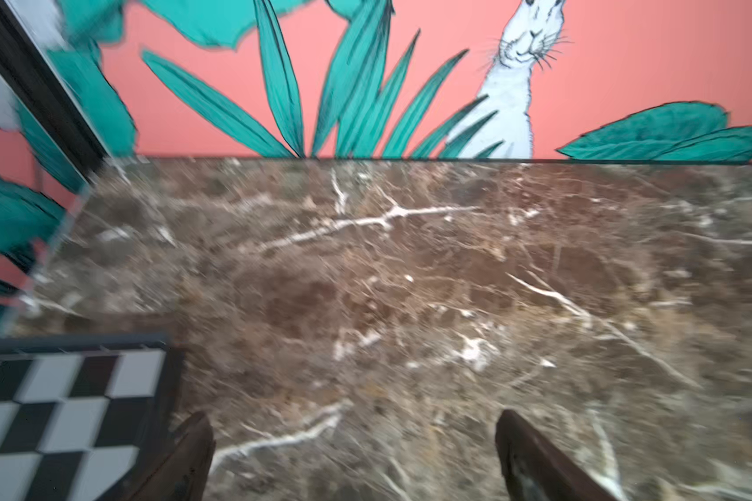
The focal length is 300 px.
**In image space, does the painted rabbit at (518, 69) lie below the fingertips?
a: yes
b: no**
b

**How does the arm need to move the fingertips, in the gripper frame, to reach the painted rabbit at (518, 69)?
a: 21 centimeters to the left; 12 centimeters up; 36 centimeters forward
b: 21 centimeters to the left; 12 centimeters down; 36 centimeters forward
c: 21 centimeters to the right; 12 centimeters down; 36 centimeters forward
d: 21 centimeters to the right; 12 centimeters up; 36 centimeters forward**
d

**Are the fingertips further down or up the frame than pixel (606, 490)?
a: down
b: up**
b

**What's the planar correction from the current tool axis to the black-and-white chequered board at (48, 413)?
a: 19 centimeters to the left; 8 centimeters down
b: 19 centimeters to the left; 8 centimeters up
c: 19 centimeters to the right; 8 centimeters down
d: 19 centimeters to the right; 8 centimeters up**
a

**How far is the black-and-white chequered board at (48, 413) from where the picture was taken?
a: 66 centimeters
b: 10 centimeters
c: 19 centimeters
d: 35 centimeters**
c

